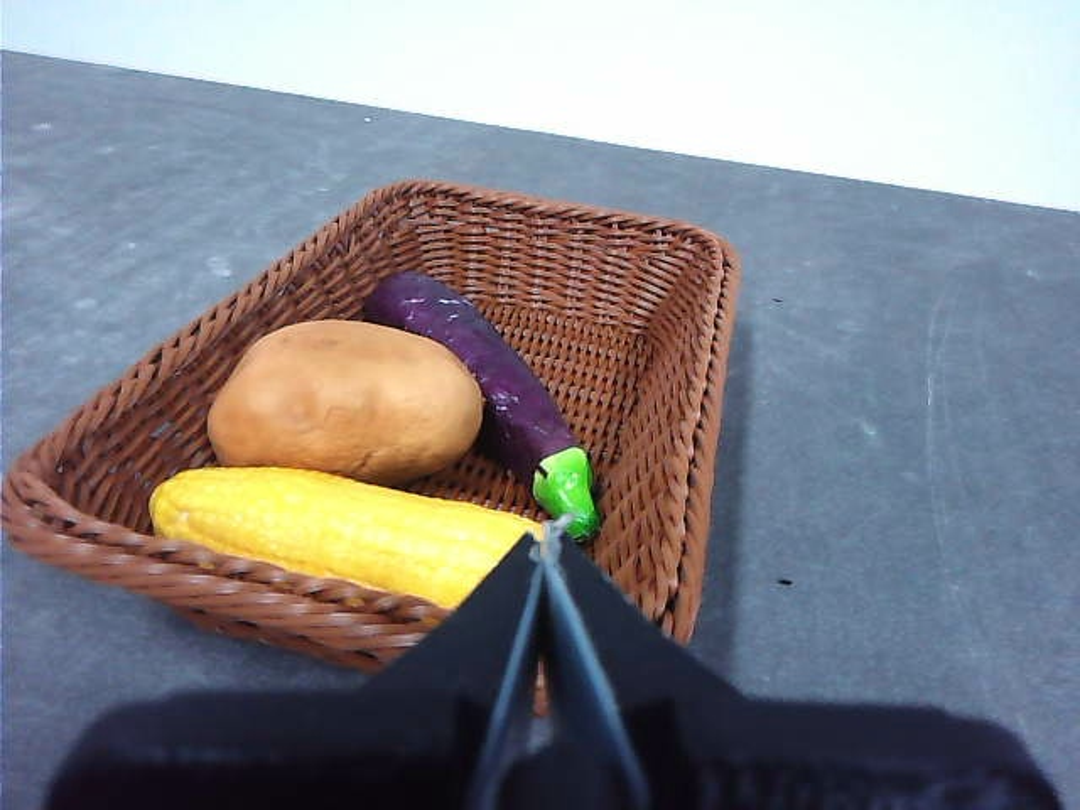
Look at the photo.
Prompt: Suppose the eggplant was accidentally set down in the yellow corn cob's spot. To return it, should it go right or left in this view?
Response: Right.

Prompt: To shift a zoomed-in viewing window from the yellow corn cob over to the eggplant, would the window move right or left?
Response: Right.

